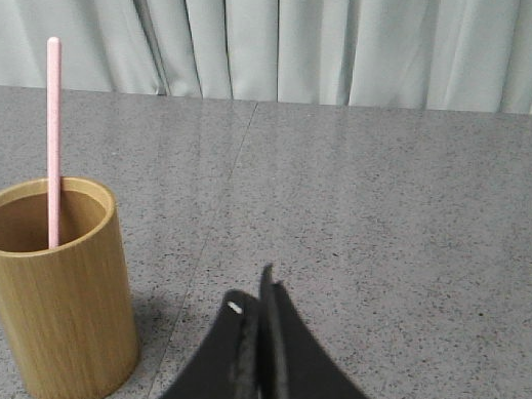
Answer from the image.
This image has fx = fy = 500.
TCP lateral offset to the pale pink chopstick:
left: 12.4 cm
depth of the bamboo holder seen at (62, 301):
28.6 cm
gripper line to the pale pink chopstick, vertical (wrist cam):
up: 4.6 cm
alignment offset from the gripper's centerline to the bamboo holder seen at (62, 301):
left: 10.8 cm, then down: 8.9 cm
